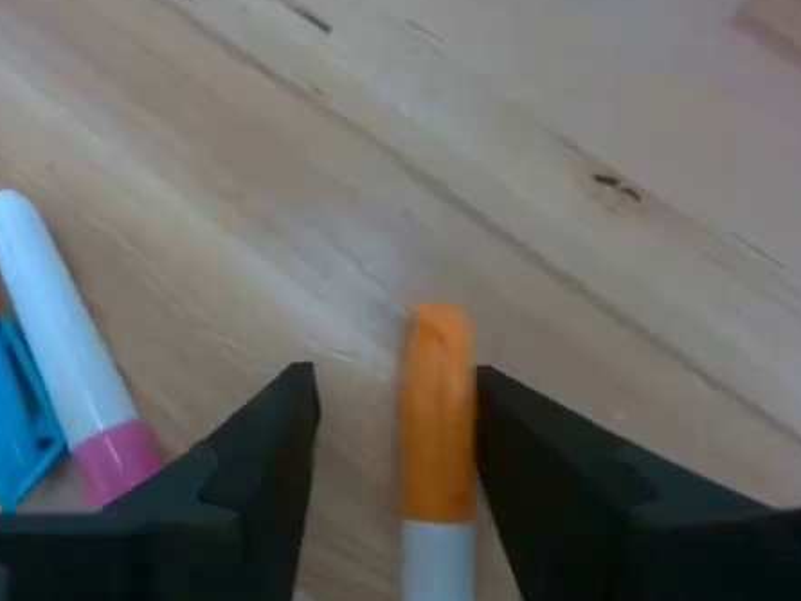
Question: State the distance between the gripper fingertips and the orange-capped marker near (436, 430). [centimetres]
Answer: approx. 1.6 centimetres

